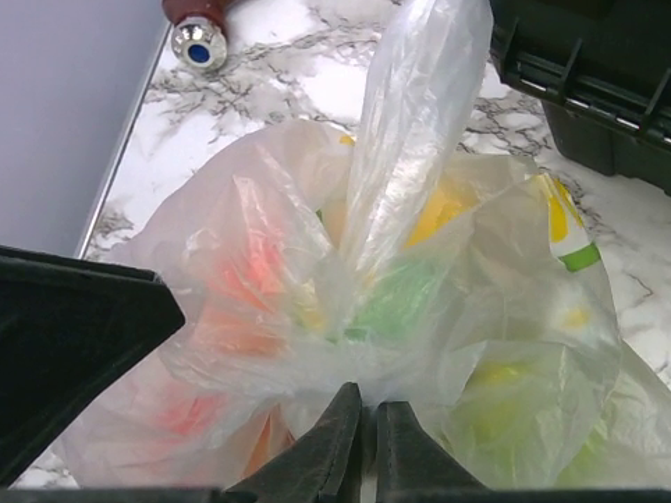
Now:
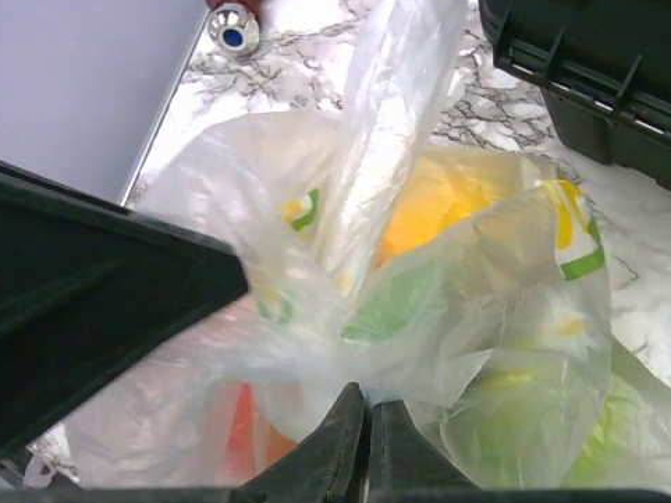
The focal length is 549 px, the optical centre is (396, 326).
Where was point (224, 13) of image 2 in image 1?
[188, 28]
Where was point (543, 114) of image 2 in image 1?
[539, 124]
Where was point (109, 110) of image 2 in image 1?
[67, 135]
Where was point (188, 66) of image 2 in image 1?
[151, 84]
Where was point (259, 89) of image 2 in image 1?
[230, 107]
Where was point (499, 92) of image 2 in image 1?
[489, 102]
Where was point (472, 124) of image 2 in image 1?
[464, 137]
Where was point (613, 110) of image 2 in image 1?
[639, 128]
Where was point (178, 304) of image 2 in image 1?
moved
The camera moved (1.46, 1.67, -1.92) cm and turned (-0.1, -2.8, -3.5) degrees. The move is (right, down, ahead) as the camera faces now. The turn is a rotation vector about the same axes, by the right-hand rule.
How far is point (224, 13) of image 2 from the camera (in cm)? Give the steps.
Same point in image 1: (188, 28)
Lens distortion: small
Without the rotation = (188, 28) rotated by (0.1, 2.8, 3.5) degrees = (236, 20)
Disparity in x = 236 - 224 = 12 px
Pixels from centre = 236 - 396 = -160 px
Depth = (focal length · move right - pixels from centre · move ahead) / disparity = (549 · 1.46 - (-160) · (-1.92)) / 12 = (801.54 - 307.2) / 12 = 494.34 / 12 = 41.2 cm
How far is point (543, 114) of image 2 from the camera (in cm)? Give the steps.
Same point in image 1: (539, 124)
Lens distortion: small
Without the rotation = (539, 124) rotated by (0.1, 2.8, 3.5) degrees = (580, 130)
Disparity in x = 580 - 543 = 37 px
Pixels from centre = 580 - 396 = 184 px
Depth = (focal length · move right - pixels from centre · move ahead) / disparity = (549 · 1.46 - 184 · (-1.92)) / 37 = (801.54 - (-353.28)) / 37 = 1154.82 / 37 = 31.2 cm
